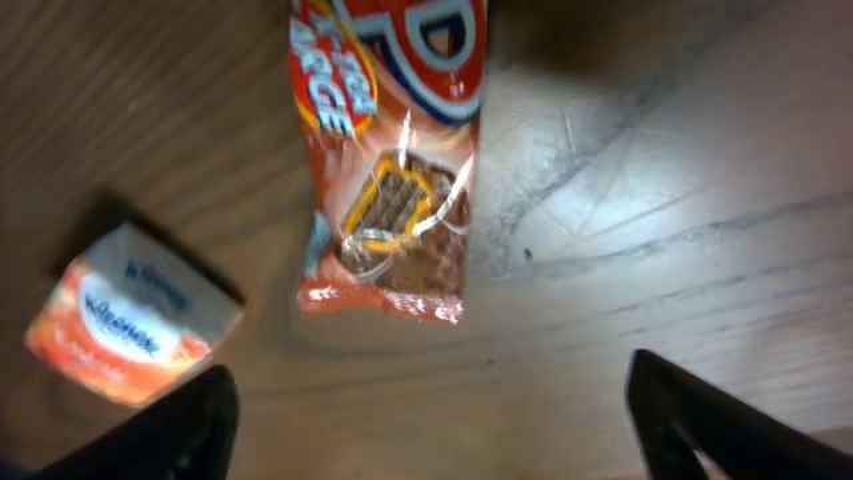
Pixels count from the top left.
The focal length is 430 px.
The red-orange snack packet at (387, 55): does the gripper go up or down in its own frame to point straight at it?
up
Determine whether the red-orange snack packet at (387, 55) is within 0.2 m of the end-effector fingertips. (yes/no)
yes
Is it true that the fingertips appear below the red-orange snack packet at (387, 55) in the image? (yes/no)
yes
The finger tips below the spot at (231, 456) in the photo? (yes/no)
no
